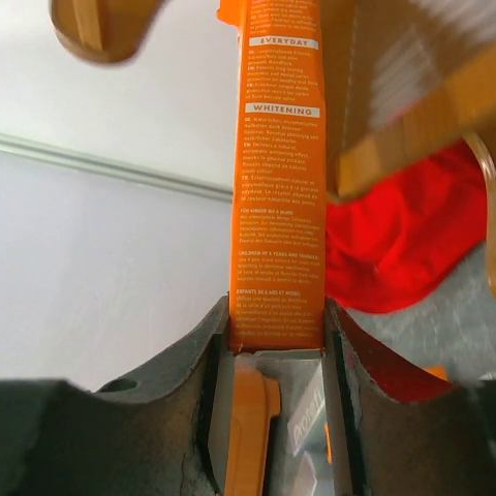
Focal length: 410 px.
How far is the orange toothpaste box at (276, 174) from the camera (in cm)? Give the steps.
Physical size ≈ 3.1 cm
Opposite edges: (235, 176), (325, 172)
Size in pixels = √((325 − 235)² + (176 − 172)²) = 90 px
Distance from the camera = focal length × physical size ÷ size in pixels = 410 × 3.1 ÷ 90 = 14.1 cm
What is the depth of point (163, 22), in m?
0.412
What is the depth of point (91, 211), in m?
0.824
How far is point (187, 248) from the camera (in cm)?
88.5
